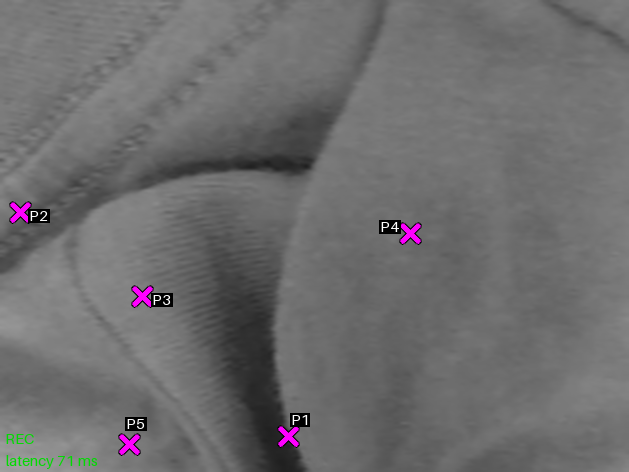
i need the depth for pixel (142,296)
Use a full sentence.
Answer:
Seen from the camera, pixel (142,296) lies at a depth of 8.9 cm.
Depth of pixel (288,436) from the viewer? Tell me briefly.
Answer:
The distance between the lens and pixel (288,436) is 9.5 cm.
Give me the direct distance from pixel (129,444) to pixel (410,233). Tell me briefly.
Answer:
The distance from pixel (129,444) to pixel (410,233) is 4.2 cm.
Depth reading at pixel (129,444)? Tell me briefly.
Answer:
The z-distance from the camera to pixel (129,444) is 10.1 cm.
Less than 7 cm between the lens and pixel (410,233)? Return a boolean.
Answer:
False
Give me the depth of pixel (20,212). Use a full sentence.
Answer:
As far as I can tell, pixel (20,212) is 9.6 cm from the camera.
